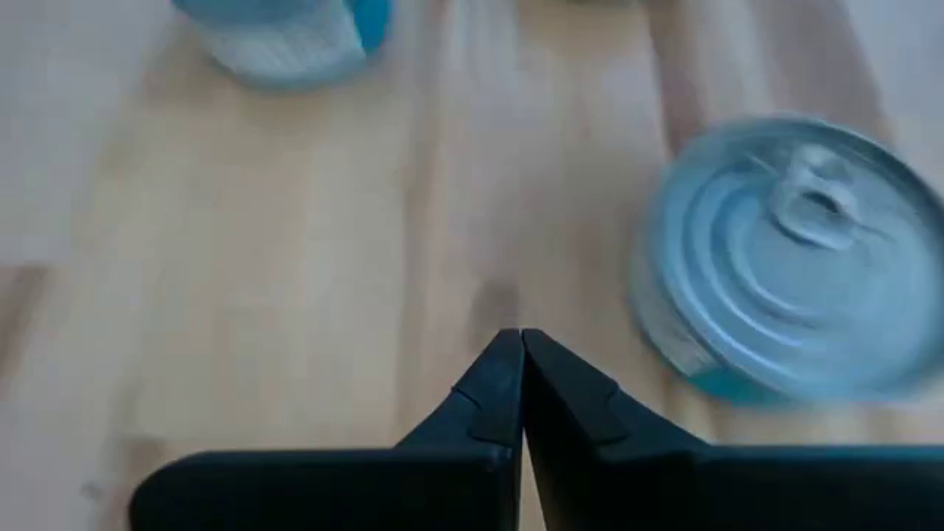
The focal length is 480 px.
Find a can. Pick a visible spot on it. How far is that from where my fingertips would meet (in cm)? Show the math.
Where the fingertips would meet: at (527, 349), depth ≈ 10.9 cm
Can: at (289, 43), depth ≈ 17.9 cm
Ahead = object depth − fingertip depth = 17.9 − 10.9 = 7.0 cm
Right of the fingertips ≈ -8.2 cm
Down from the fingertips ≈ -10.3 cm
Straight-line distance = √(ahead² + right² + down²) = √(7.0² + (-8.2)² + (-10.3)²) = 14.9 cm
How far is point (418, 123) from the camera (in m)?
0.187
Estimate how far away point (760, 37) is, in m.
0.201
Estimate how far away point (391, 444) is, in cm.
14.2
